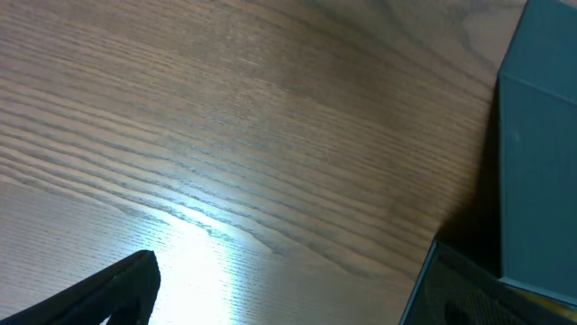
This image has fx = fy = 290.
So is the container at (541, 135) left of the fingers, or right of them? Tell me briefly. Answer: Right!
Along the approach axis only, how far from the fingertips to the container at (541, 135)? No need to be exact. Answer in a sentence. Answer: That'd be 172 mm.
